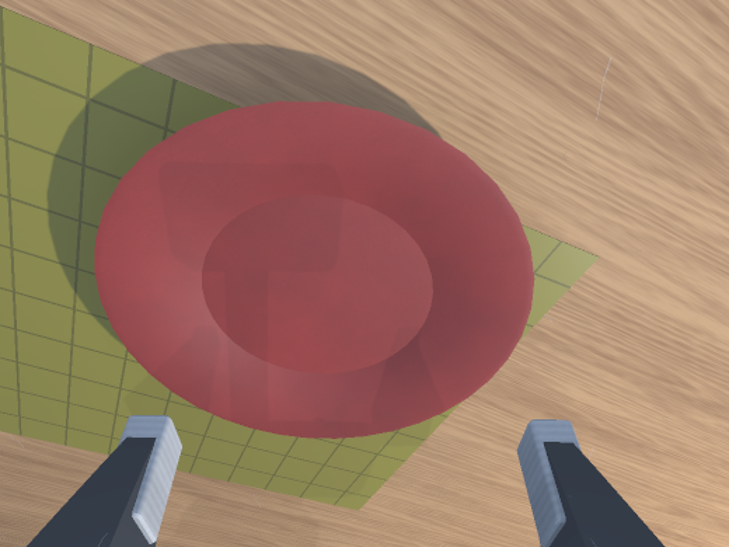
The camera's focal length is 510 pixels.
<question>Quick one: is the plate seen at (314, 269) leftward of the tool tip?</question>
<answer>yes</answer>
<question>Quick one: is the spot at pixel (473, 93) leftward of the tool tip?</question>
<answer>no</answer>
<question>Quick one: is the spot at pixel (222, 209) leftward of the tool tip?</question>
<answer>yes</answer>
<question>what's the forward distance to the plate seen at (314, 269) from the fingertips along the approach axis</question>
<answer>10.6 cm</answer>
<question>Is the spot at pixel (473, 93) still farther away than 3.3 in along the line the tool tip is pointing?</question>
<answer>yes</answer>
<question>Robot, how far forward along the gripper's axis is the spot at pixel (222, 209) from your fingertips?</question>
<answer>10.3 cm</answer>
